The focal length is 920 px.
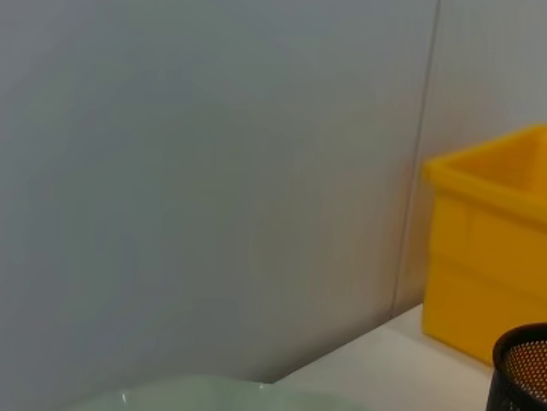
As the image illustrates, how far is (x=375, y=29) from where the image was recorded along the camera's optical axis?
21.02 inches

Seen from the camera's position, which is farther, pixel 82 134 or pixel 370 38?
pixel 370 38

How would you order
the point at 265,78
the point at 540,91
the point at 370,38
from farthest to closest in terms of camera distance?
the point at 540,91
the point at 370,38
the point at 265,78

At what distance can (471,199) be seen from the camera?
1.848 ft

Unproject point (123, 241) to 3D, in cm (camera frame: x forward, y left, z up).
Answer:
(43.8, 7.2, -1.8)

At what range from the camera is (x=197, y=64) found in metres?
0.436

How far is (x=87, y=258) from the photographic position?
0.424 m

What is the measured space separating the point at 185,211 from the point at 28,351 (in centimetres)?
10.5

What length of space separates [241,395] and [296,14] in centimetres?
19.4

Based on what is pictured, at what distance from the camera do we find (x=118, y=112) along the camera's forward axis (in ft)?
1.343

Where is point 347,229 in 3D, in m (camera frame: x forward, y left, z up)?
(0.580, -0.046, -0.015)

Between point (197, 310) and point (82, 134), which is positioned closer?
point (82, 134)

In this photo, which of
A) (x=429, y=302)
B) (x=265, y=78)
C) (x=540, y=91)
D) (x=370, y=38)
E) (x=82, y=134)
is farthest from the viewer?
(x=540, y=91)

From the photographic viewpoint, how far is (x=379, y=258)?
62.0 centimetres

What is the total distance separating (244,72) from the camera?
463mm

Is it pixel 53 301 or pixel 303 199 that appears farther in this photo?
pixel 303 199

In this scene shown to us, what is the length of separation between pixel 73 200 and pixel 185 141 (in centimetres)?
6.9

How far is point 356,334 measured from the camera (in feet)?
2.053

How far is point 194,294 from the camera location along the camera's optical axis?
490 mm

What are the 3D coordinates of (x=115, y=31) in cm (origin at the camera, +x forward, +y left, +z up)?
(39.3, 6.8, 7.5)

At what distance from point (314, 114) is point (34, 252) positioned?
0.618 feet

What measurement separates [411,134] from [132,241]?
23.0 centimetres

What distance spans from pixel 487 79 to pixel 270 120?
22.4 cm
